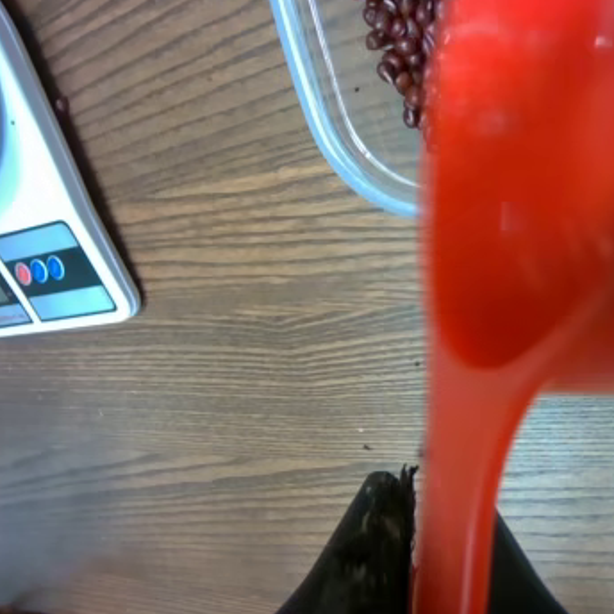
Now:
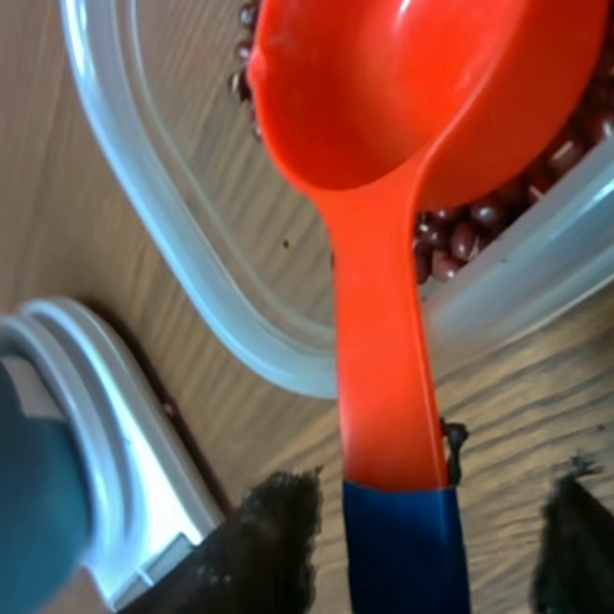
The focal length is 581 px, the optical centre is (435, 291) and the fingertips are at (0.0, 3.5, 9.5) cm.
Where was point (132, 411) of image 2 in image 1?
[25, 94]
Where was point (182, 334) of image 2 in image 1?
[103, 45]
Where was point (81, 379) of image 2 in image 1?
out of view
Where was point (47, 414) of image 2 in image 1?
out of view
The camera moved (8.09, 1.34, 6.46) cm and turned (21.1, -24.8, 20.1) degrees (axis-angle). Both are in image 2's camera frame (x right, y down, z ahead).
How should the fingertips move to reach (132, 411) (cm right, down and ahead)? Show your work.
Match in image 1: (25, 94)
Lens distortion: small
With the camera's turn undone = (25, 94) rotated by (-21.1, 24.8, -20.1) degrees = (330, 412)
Disparity in x = 330 - 132 = 198 px
Pixels from centre = 330 - 435 = -105 px
Depth = (focal length * move right - pixels from centre * move ahead) / disparity = (581 * 8.09 - (-105) * 6.46) / 198 = (4700.29 - (-678.3)) / 198 = 5378.59 / 198 = 27.2 cm
Right of the camera = (x - centre x) * depth / focal length = (132 - 435) * 27.2 / 581 = -14.2 cm
Down from the camera = (y - centre y) * depth / focal length = (411 - 291) * 27.2 / 581 = 5.6 cm
From the fingertips = (right, down, depth) - fingertips = (-14.2, 5.6, 27.2) - (0.0, 3.5, 9.5) = (-14.2, 2.1, 17.7) cm
Would the fingertips close on that exact spot? no
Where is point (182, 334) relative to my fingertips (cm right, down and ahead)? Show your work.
Match in image 1: (103, 45)
Lens distortion: small
With the camera's turn undone = (103, 45) rotated by (-21.1, 24.8, -20.1) degrees = (374, 352)
Disparity in x = 374 - 182 = 192 px
Pixels from centre = 374 - 435 = -61 px
Depth = (focal length * move right - pixels from centre * move ahead) / disparity = (581 * 8.09 - (-61) * 6.46) / 192 = (4700.29 - (-394.06)) / 192 = 5094.35 / 192 = 26.5 cm
Right of the camera = (x - centre x) * depth / focal length = (182 - 435) * 26.5 / 581 = -11.5 cm
Down from the camera = (y - centre y) * depth / focal length = (334 - 291) * 26.5 / 581 = 2.0 cm
From the fingertips = (right, down, depth) - fingertips = (-11.5, 2.0, 26.5) - (0.0, 3.5, 9.5) = (-11.5, -1.5, 17.0) cm
Would the fingertips close on that exact spot? no
